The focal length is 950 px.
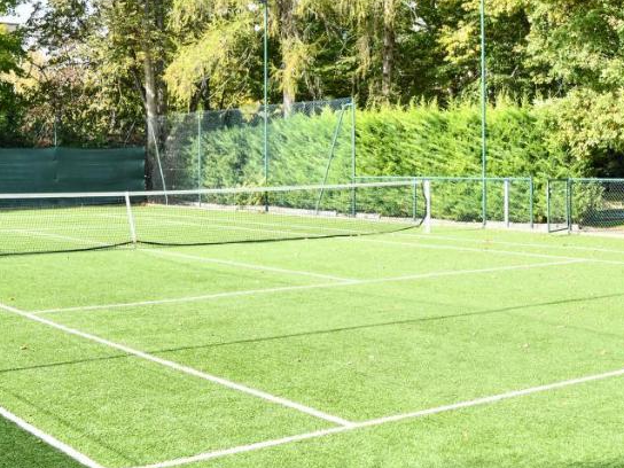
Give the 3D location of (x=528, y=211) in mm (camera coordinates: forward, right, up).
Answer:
(20768, 4792, 492)

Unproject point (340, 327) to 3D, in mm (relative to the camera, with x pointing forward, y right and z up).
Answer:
(9217, 280, -884)

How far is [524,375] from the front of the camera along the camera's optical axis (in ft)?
23.0

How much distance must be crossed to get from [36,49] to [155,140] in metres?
7.48

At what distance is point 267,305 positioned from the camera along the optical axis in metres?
10.7

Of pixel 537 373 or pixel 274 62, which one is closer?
pixel 537 373

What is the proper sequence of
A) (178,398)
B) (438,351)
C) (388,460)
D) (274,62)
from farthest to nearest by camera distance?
(274,62)
(438,351)
(178,398)
(388,460)

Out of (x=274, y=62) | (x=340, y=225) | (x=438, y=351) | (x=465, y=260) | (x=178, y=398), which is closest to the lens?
(x=178, y=398)

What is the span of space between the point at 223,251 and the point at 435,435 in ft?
38.1

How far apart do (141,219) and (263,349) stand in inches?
758

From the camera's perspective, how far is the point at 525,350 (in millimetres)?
7927

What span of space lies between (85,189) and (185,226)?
40.1 ft

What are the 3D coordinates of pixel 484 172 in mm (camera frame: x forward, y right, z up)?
(21910, 4033, 1430)

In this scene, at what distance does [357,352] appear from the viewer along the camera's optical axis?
7982 mm

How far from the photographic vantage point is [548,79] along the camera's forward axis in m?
25.5

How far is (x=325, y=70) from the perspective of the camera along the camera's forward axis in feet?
108

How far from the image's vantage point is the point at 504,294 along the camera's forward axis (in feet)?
37.1

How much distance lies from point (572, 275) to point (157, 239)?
9883mm

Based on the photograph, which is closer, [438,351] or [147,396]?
[147,396]

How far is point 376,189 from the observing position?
25159 mm

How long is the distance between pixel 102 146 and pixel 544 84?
1802 centimetres

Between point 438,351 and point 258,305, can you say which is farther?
point 258,305

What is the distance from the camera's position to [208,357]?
7.95 metres
